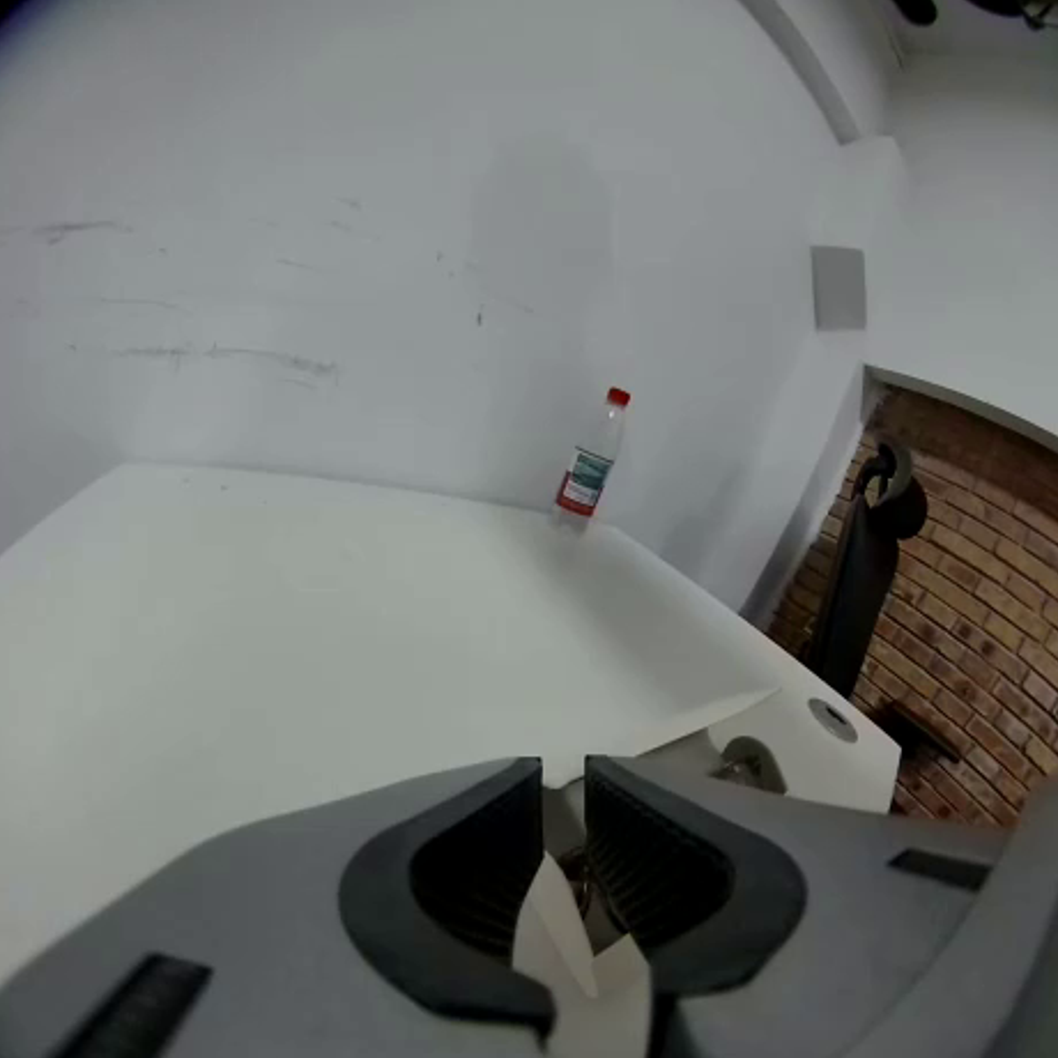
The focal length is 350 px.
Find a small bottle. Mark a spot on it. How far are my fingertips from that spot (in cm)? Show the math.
Where the fingertips would meet: pixel (584, 740), depth ≈ 11.0 cm
Small bottle: pixel (594, 458), depth ≈ 50.1 cm
Forward = object depth − fingertip depth = 50.1 − 11.0 = 39.1 cm
Right of the fingertips ≈ 4.3 cm
Down from the fingertips ≈ -23.7 cm
Distance = √(forward² + right² + down²) = √(39.1² + 4.3² + (-23.7)²) = 45.9 cm
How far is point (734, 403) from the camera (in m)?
0.741
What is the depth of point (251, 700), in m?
0.140
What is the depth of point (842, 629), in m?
0.504
